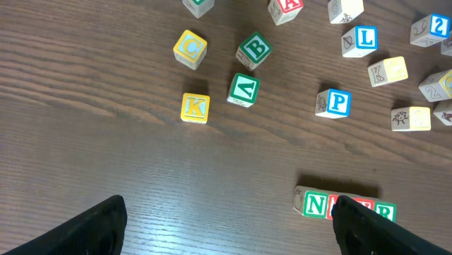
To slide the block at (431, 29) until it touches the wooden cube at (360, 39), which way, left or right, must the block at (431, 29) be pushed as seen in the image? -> left
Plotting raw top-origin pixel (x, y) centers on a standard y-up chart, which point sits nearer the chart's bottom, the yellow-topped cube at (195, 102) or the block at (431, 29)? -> the block
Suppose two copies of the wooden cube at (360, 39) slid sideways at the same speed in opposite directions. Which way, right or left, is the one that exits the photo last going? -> left
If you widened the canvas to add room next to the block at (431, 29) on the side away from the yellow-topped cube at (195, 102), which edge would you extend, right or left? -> right
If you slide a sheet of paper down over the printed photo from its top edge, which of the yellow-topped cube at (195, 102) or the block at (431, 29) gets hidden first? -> the block
